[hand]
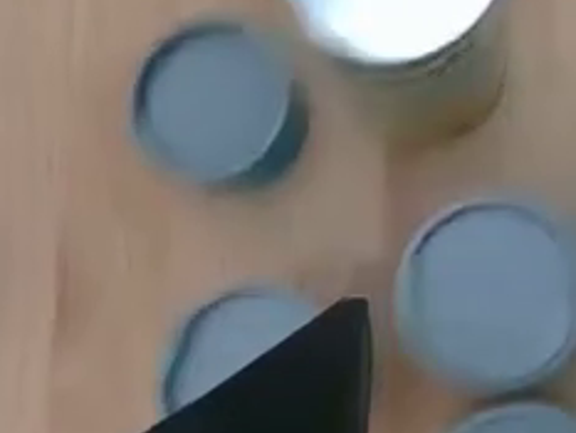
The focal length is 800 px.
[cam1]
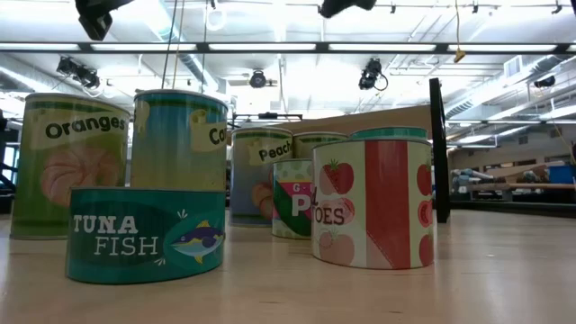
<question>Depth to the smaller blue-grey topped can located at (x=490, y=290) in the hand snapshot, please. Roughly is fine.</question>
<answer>Approx. 10 inches</answer>
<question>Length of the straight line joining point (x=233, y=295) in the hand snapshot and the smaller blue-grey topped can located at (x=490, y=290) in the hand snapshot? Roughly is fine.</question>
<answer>Approx. 3 inches</answer>
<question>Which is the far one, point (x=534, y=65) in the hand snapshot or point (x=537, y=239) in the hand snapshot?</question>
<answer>Point (x=534, y=65) in the hand snapshot</answer>
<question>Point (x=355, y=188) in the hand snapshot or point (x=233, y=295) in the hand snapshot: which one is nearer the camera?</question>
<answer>Point (x=233, y=295) in the hand snapshot</answer>
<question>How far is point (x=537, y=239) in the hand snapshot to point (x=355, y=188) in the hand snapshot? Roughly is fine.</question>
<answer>Approx. 4 inches</answer>
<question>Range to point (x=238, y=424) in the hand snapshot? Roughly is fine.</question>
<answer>Approx. 3 inches</answer>
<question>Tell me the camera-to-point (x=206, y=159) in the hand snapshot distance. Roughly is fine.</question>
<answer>Approx. 13 inches</answer>
